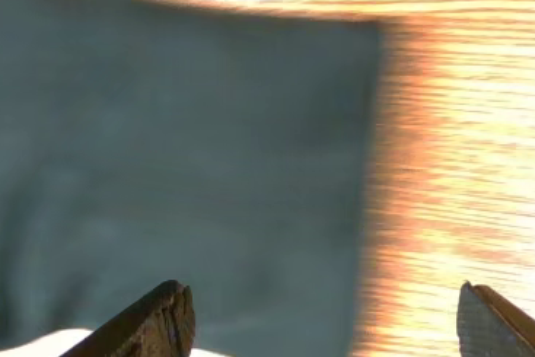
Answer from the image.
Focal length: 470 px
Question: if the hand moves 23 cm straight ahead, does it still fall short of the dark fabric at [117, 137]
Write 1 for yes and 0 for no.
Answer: 0

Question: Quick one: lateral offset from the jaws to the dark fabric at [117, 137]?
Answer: Left by 81 mm

